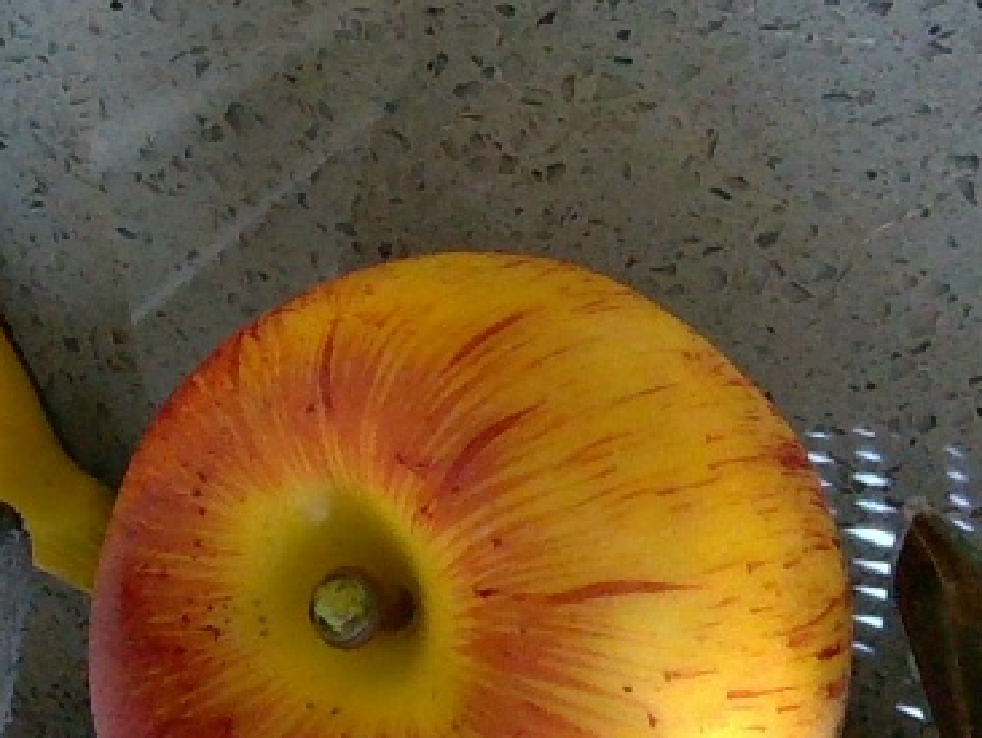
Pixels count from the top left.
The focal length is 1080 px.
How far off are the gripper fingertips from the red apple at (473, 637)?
1.8 cm
